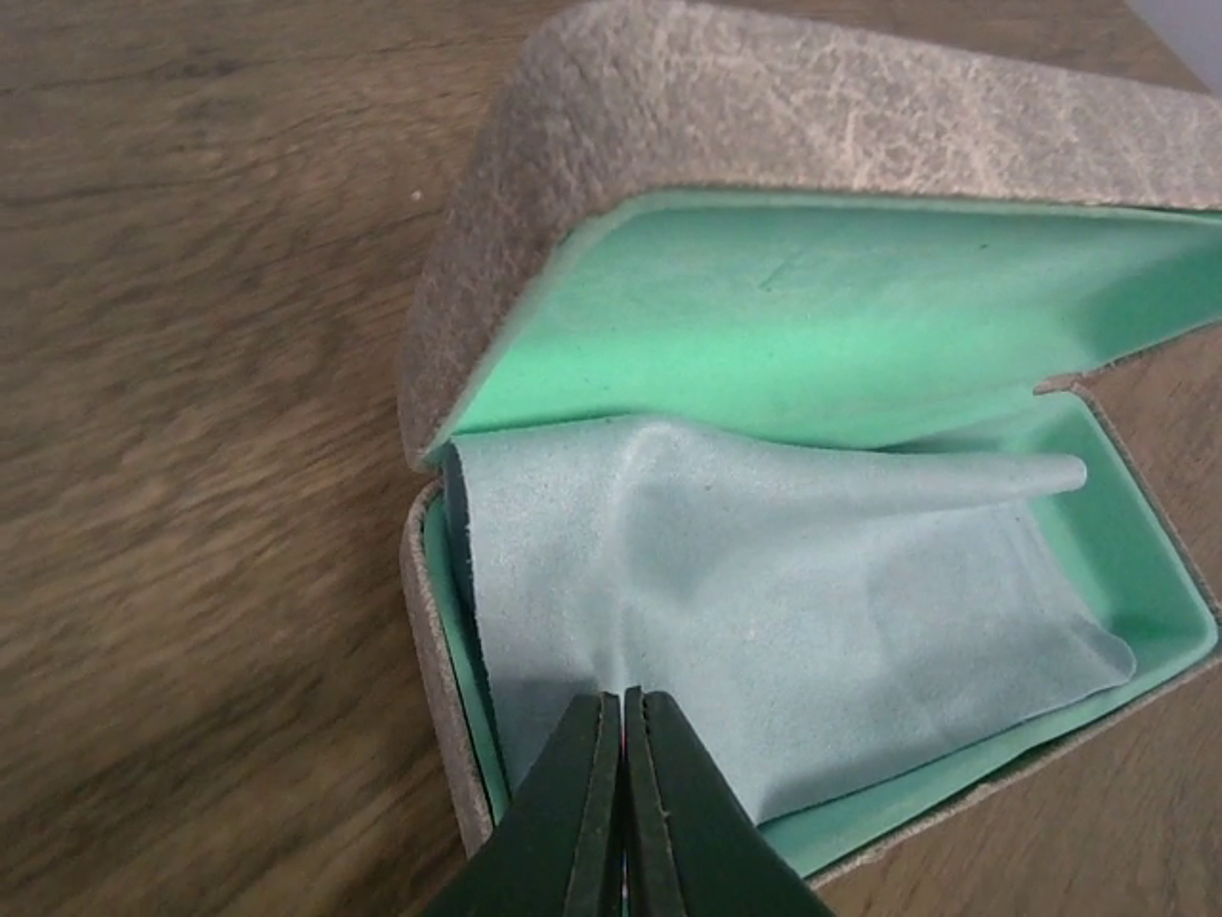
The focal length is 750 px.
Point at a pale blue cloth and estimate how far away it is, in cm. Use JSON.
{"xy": [850, 616], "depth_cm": 12.8}
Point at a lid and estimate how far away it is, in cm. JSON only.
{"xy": [757, 224], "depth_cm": 6.8}
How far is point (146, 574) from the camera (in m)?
0.100
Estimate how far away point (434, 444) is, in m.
0.091
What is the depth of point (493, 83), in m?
0.168
